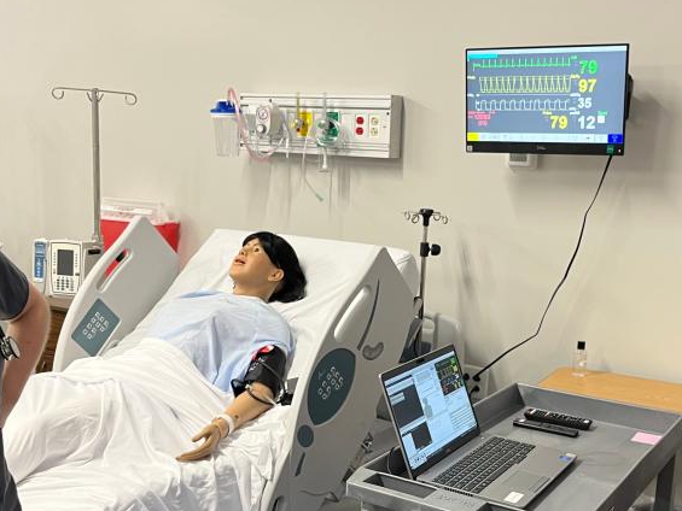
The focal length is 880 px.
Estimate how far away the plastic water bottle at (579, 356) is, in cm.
304.1
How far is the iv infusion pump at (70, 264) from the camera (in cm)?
372.7
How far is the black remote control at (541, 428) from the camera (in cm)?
190.8
